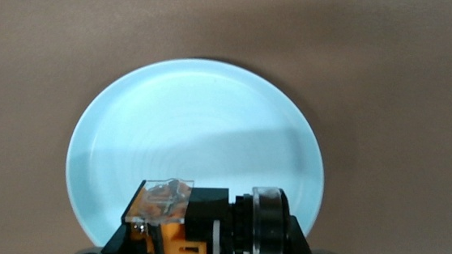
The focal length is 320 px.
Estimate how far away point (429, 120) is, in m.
0.23
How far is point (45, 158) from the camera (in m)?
0.24
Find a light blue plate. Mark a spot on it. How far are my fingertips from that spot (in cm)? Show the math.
Where the fingertips would meet: at (211, 238), depth ≈ 16.4 cm
Light blue plate: at (206, 122), depth ≈ 22.4 cm
Ahead = object depth - fingertip depth = 22.4 - 16.4 = 6.0 cm
Right of the fingertips ≈ -0.7 cm
Down from the fingertips ≈ -6.0 cm
Distance = √(ahead² + right² + down²) = √(6.0² + (-0.7)² + (-6.0)²) = 8.5 cm
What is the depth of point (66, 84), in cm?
22.2
